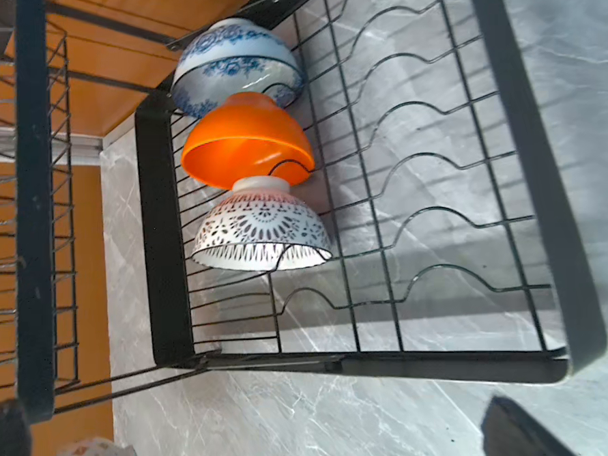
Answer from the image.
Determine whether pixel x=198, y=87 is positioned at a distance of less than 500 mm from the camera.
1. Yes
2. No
1.
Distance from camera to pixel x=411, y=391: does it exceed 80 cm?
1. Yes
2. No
2.
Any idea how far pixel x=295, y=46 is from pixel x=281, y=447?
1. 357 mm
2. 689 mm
1.
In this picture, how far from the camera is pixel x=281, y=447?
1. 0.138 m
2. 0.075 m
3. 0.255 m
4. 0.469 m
4.
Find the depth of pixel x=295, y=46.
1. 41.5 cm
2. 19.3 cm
1.
